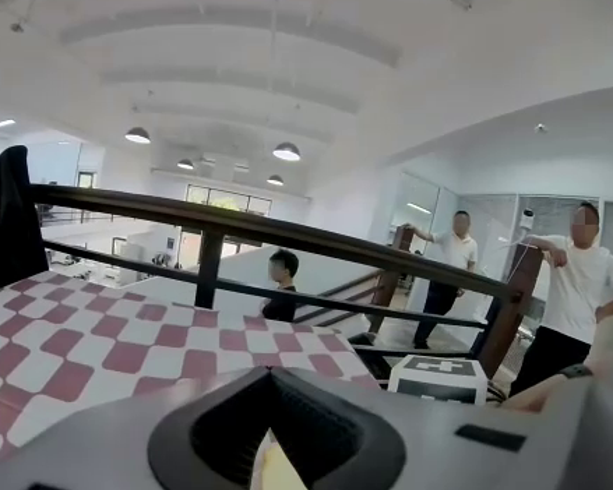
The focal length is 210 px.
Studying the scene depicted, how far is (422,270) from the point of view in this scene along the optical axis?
73.5 cm

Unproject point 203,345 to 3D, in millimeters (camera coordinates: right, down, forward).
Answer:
(-205, 204, 362)

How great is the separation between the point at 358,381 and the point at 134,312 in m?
0.53

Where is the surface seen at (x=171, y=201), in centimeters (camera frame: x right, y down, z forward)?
(-38.6, -13.5, 53.1)

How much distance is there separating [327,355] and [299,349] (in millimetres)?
68

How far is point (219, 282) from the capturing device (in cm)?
60.8

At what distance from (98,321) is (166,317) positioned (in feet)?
0.52

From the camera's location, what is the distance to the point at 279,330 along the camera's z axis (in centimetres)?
51.9

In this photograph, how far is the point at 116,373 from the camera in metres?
0.21

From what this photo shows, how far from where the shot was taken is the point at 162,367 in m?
0.27

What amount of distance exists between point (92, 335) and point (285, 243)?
0.53 metres

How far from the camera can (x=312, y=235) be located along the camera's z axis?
2.087 ft

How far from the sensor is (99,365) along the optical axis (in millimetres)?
206

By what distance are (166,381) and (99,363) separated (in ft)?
0.40

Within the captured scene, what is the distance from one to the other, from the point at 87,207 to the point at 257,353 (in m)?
0.70

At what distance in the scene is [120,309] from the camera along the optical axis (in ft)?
1.20

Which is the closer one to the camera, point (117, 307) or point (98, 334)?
point (98, 334)

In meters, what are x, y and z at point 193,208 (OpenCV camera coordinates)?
(-0.318, -0.110, 0.546)

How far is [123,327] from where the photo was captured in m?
0.32
